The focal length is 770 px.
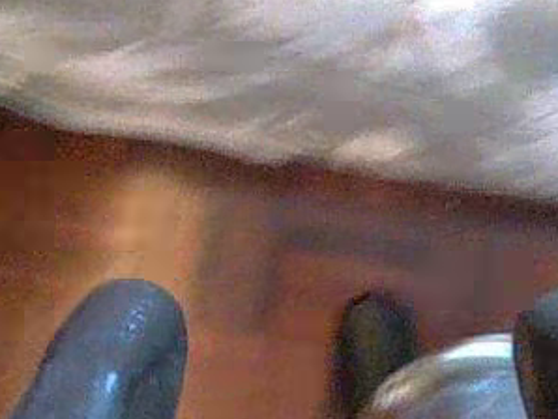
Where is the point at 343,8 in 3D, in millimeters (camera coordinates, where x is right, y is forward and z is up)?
(21, 265, 68)

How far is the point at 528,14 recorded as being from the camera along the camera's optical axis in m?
0.260

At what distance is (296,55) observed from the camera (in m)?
0.294

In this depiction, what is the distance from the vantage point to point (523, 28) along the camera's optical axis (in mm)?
267

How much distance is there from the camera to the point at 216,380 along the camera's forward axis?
0.649 meters

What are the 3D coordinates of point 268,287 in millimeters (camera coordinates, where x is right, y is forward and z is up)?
(-11, 653, -68)

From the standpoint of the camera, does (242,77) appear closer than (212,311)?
Yes

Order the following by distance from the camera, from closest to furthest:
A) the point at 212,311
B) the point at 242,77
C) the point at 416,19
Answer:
the point at 416,19 → the point at 242,77 → the point at 212,311

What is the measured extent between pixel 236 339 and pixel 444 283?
18.7 centimetres

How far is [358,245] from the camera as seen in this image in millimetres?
652

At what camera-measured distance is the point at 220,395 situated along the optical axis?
0.648 metres

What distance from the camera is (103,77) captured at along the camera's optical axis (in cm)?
32.8

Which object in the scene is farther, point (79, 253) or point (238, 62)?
point (79, 253)

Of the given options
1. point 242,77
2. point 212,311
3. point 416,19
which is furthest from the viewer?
point 212,311

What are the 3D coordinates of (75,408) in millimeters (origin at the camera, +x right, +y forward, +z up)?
(-19, 67, -18)

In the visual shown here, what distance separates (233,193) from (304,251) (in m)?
0.079

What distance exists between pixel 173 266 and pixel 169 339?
0.574 metres

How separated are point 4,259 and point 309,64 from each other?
0.458 meters

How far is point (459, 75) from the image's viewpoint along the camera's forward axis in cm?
29.5

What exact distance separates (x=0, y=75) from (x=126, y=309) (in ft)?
0.940

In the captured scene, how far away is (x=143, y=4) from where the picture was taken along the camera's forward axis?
0.278 m

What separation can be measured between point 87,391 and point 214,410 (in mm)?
600
